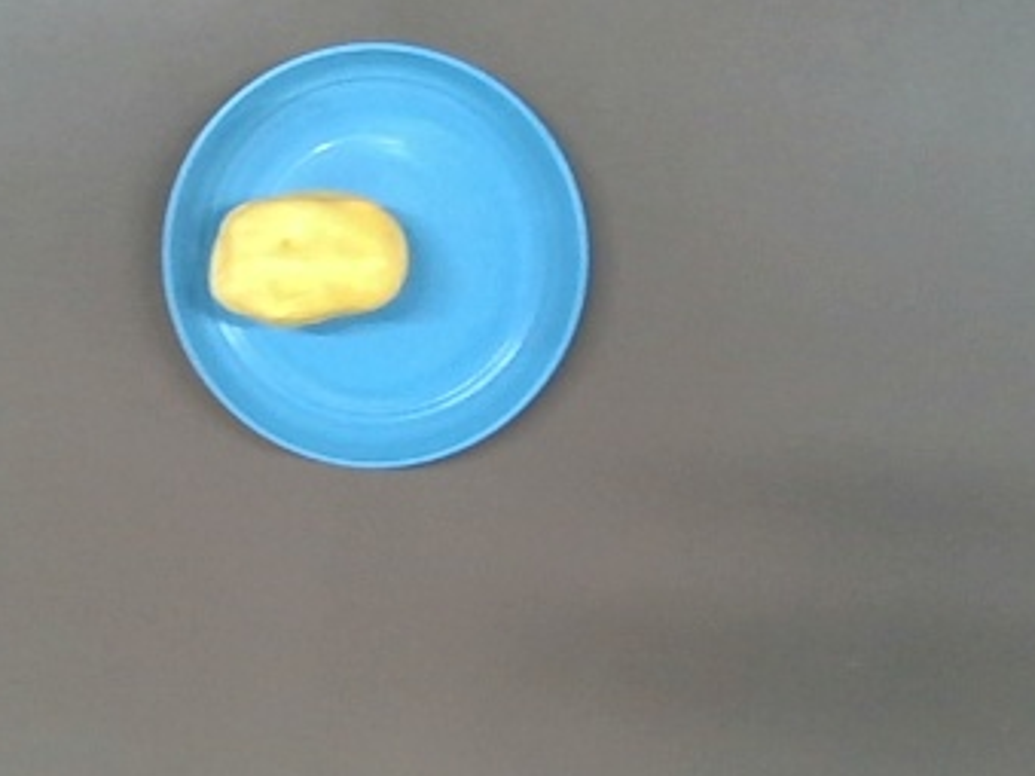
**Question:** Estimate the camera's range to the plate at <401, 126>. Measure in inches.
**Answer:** 22.1 inches

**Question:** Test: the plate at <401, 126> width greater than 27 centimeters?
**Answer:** No

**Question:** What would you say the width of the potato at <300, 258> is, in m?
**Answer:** 0.057 meters

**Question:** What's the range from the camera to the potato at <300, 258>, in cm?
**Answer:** 52.6 centimeters

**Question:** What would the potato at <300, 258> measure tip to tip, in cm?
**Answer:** 8.9 centimeters

